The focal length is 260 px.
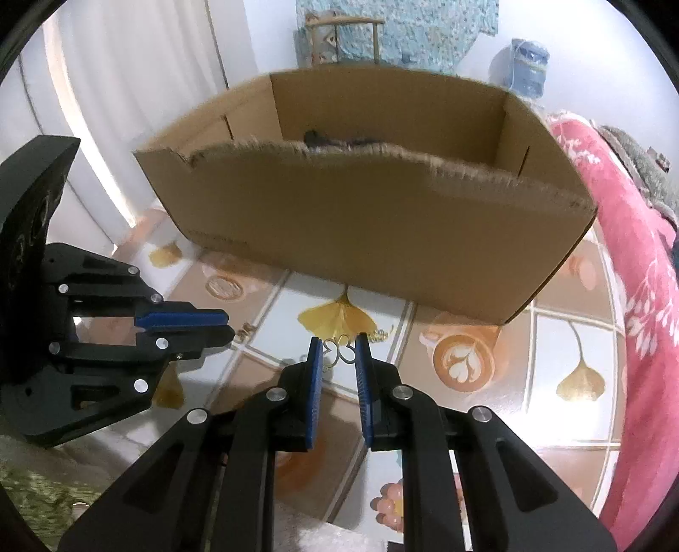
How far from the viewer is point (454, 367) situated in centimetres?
14.9

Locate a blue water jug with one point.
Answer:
(524, 63)

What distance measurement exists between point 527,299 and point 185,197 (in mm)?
247

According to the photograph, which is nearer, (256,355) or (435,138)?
(256,355)

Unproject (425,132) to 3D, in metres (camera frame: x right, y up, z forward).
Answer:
(0.106, 0.177, 0.263)

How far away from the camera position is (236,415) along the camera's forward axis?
70 mm

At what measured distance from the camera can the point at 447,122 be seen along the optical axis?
0.24 m

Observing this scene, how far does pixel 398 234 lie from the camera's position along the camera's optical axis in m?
0.13

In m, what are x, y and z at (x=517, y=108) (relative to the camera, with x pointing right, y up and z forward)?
(0.170, 0.162, 0.161)

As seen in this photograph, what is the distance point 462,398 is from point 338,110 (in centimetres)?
33.0

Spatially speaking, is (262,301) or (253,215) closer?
(253,215)

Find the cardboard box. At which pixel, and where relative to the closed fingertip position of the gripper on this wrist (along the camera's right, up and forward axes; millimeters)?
[374,229], offset (18, 63, 2)

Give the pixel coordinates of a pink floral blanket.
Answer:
[637, 276]

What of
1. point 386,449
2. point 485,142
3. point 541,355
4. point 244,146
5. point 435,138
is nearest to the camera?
point 386,449

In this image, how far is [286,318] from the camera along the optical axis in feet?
0.59

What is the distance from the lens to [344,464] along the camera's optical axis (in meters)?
0.12

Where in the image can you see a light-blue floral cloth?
(416, 30)

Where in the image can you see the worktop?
(564, 339)

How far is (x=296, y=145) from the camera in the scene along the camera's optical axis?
104 mm

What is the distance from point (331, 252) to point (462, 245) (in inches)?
3.15

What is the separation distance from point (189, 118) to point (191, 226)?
106mm

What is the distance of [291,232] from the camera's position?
6.29 inches

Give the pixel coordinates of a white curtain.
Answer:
(140, 85)
